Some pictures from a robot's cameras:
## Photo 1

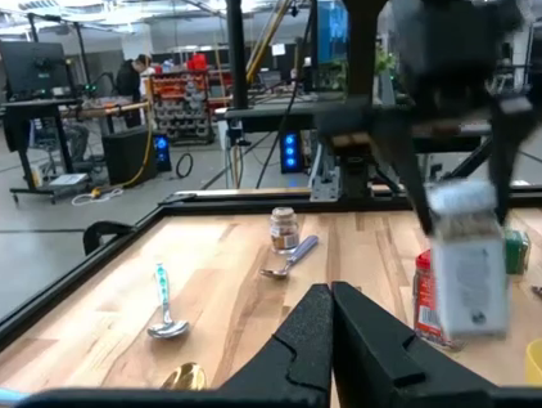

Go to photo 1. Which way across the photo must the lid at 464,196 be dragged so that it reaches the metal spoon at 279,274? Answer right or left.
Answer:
left
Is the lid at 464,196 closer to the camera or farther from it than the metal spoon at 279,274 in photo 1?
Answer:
closer
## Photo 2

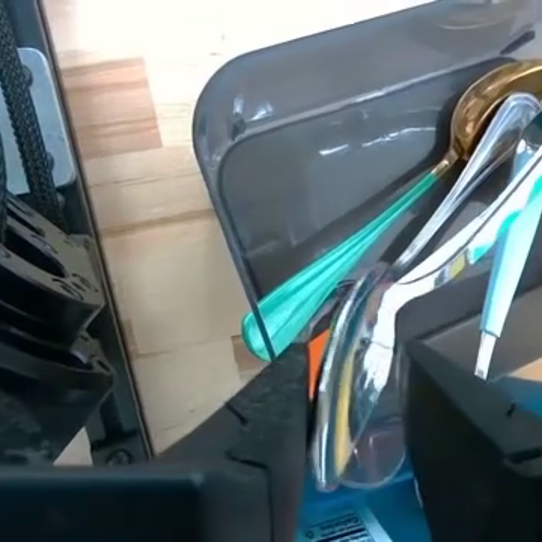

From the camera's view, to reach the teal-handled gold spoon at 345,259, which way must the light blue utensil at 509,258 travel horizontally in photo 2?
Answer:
left
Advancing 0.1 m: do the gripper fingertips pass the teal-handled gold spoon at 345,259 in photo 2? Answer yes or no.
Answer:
yes
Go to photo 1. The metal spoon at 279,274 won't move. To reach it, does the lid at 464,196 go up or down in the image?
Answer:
down
